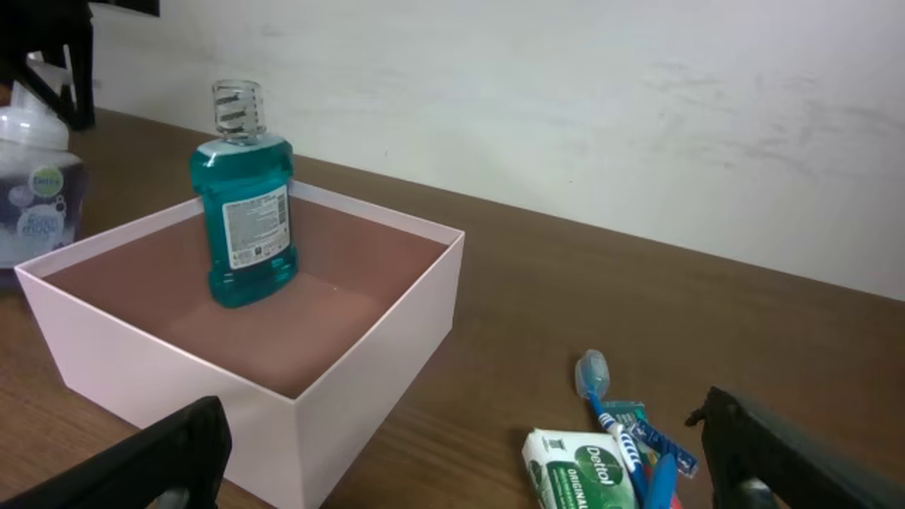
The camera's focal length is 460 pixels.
Prompt: Fingertips: closer than 20 cm to the teal mouthwash bottle? Return JSON.
Response: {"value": false}

Prompt: my fingertips and the blue toothbrush @ (591, 372): how far apart in centimetres? Return JSON.
Response: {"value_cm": 26.1}

